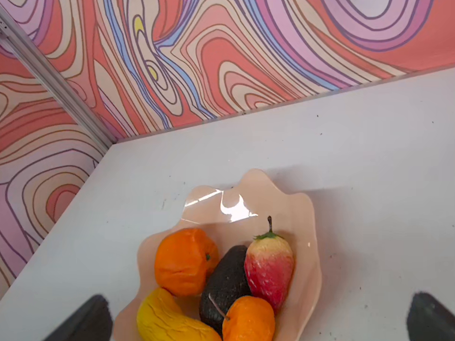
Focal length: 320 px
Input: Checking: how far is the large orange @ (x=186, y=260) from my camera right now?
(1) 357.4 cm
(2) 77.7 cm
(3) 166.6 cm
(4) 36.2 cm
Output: (4) 36.2 cm
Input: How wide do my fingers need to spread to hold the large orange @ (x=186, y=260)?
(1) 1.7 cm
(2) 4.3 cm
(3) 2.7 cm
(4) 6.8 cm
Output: (4) 6.8 cm
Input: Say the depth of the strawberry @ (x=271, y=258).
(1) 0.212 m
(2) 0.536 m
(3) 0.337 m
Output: (3) 0.337 m
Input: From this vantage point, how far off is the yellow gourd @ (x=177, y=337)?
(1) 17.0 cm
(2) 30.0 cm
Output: (2) 30.0 cm
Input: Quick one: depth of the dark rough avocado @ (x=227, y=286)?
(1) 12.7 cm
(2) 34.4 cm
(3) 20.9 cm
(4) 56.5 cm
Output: (2) 34.4 cm
